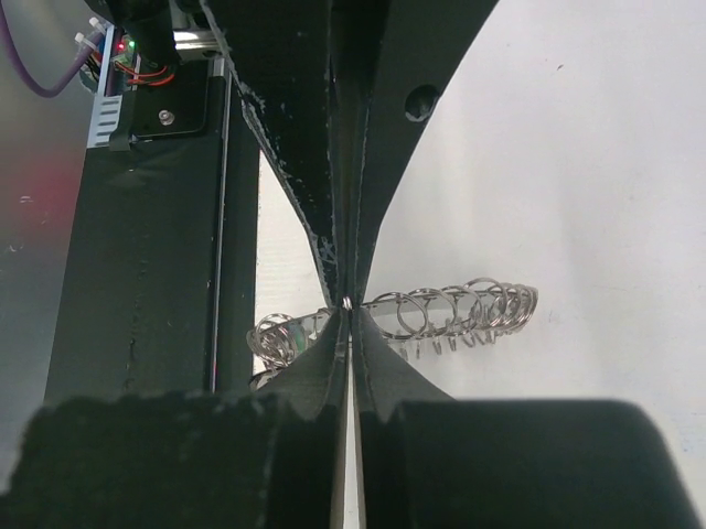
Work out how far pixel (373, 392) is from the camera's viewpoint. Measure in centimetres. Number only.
8.0
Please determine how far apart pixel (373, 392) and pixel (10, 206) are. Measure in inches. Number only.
17.6
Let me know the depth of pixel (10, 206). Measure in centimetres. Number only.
38.6
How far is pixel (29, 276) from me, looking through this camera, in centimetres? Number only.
36.5
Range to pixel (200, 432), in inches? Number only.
1.3
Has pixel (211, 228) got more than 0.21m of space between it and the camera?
Yes
